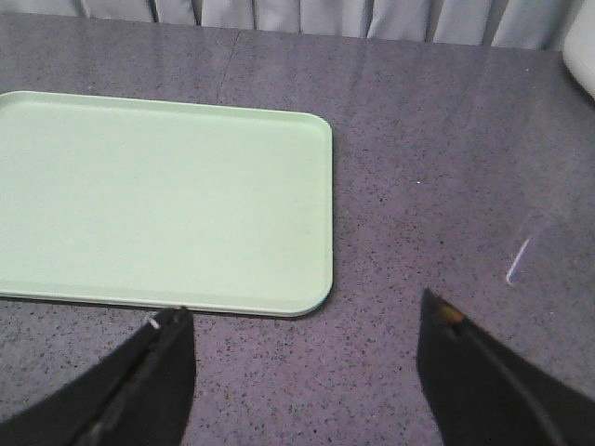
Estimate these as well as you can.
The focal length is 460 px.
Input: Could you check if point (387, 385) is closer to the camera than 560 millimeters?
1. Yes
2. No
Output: 1. Yes
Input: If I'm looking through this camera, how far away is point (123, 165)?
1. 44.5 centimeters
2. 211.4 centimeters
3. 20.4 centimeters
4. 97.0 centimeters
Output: 1. 44.5 centimeters
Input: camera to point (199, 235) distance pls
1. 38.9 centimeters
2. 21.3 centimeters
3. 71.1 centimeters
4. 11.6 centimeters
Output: 1. 38.9 centimeters
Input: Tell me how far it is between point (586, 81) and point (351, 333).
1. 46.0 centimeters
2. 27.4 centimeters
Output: 1. 46.0 centimeters
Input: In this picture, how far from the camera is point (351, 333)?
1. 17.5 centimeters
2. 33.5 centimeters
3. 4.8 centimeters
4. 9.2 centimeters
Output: 2. 33.5 centimeters
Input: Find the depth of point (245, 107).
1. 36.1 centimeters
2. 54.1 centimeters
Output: 2. 54.1 centimeters
